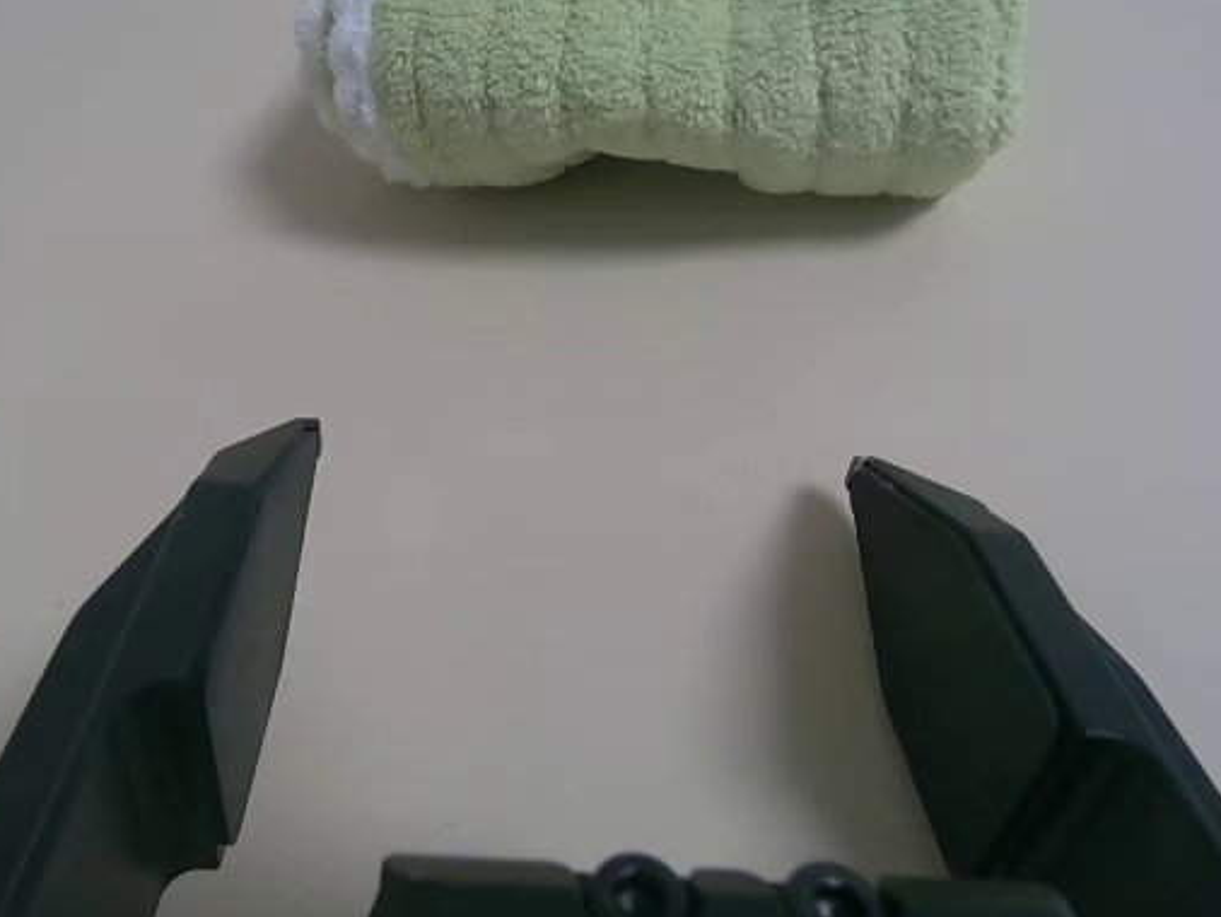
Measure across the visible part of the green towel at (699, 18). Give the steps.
Physical size ≈ 13.1 cm
Opposite edges: (300, 18), (1024, 18)
Size in pixels = 1024 − 300 = 724 px
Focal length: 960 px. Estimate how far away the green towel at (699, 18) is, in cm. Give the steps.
Distance = focal length × physical size ÷ size in pixels = 960 × 13.1 ÷ 724 = 17.4 cm
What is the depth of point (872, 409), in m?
0.156
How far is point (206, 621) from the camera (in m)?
0.079
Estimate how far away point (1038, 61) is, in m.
0.190
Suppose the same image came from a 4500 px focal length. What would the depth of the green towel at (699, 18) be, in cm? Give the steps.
Distance = focal length × physical size ÷ size in pixels = 4500 × 13.1 ÷ 724 = 81.4 cm
